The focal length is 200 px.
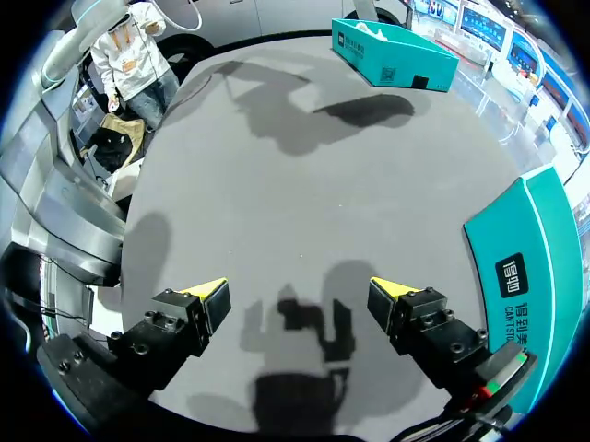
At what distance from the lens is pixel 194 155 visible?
346mm

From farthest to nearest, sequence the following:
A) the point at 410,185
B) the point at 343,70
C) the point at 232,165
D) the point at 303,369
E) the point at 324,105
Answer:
the point at 343,70
the point at 324,105
the point at 232,165
the point at 410,185
the point at 303,369

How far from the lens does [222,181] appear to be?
1.005 ft

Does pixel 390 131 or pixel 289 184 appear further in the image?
pixel 390 131

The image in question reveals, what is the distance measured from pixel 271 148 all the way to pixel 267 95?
0.647 ft

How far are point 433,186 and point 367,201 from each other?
0.13 meters

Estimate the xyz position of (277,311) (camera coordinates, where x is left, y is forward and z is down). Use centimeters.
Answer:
(2.5, 21.4, 12.1)

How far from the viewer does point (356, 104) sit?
37.1 centimetres

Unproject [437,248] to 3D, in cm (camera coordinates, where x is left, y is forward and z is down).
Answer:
(-19.8, 22.5, 5.2)

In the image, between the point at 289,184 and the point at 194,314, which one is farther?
the point at 289,184

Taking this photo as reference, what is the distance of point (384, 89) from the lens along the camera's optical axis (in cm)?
40.1

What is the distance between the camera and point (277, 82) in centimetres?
44.5

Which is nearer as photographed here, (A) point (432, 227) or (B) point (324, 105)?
(A) point (432, 227)

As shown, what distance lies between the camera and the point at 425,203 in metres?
0.26

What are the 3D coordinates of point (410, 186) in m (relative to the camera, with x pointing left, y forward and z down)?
(-0.176, 0.271, -0.040)

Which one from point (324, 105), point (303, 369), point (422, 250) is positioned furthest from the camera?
point (324, 105)

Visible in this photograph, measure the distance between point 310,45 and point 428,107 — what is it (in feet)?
1.88

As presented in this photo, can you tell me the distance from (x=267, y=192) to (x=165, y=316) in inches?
9.49

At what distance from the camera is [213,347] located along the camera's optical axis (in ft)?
0.63

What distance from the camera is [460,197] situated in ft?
0.83

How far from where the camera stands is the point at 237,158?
1.068 ft

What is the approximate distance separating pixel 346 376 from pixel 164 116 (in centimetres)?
74.6

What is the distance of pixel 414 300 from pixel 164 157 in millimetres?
486
